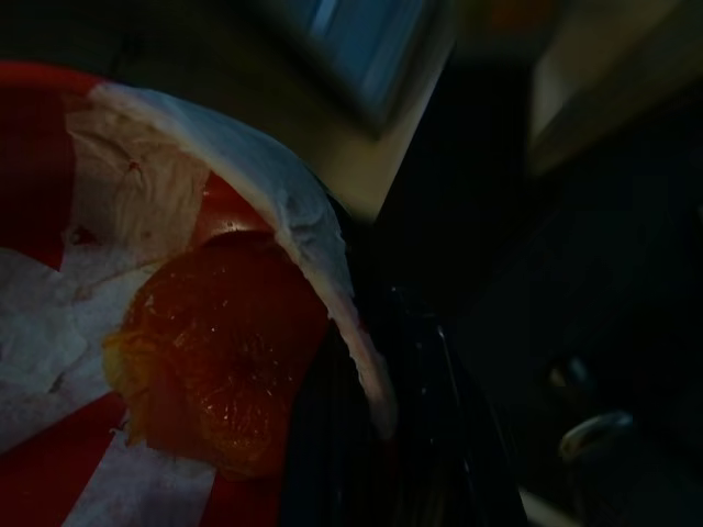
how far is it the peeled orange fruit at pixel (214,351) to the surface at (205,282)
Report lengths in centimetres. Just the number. 1.7
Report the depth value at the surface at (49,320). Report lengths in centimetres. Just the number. 11.6
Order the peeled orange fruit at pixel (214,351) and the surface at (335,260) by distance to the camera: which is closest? surface at (335,260)
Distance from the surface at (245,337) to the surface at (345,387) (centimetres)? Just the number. 3.9
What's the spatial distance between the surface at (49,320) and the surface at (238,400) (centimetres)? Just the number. 6.1
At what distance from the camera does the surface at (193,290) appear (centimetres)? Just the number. 10.5
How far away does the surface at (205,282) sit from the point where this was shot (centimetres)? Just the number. 10.5
